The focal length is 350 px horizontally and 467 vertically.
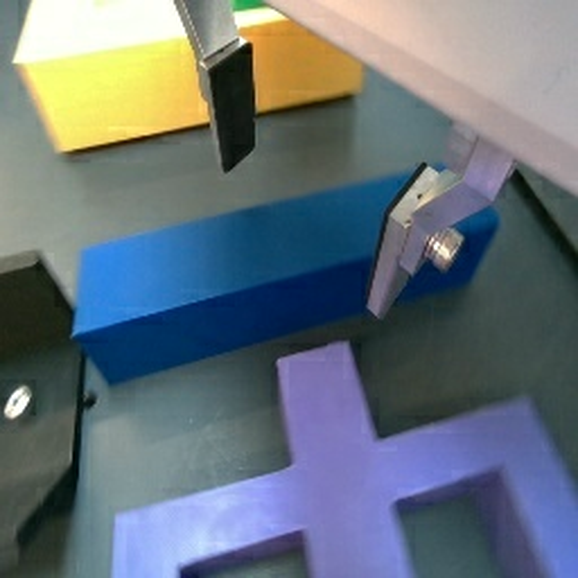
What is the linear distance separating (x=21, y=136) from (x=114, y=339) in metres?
0.198

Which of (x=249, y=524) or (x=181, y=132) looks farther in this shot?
(x=181, y=132)

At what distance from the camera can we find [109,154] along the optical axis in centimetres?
25.4

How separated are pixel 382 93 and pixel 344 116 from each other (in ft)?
0.137

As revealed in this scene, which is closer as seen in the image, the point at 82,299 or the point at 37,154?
the point at 82,299

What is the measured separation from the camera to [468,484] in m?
0.132

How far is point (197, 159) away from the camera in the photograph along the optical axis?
0.821ft

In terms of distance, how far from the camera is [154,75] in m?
0.234

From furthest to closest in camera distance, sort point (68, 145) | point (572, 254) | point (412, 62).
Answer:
point (68, 145), point (572, 254), point (412, 62)

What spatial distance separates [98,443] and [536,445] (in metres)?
0.180

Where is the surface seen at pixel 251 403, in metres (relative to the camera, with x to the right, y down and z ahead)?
(-0.015, 0.041, 0.168)

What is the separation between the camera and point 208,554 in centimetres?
11.3

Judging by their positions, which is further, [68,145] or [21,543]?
[68,145]

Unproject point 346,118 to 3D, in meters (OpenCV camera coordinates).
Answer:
(0.050, -0.099, 0.272)

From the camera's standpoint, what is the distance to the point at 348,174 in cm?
24.2

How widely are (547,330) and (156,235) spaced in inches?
8.03

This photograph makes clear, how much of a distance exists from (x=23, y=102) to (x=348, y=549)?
1.114 feet

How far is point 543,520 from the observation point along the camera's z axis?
0.383 feet

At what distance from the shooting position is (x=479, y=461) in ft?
0.412

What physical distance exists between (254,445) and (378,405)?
0.060 meters

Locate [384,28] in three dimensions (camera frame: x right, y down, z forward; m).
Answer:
(0.019, -0.036, 0.063)

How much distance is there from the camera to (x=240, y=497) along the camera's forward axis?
0.120 metres

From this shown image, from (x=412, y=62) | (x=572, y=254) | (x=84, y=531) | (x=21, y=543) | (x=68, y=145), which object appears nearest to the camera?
(x=412, y=62)
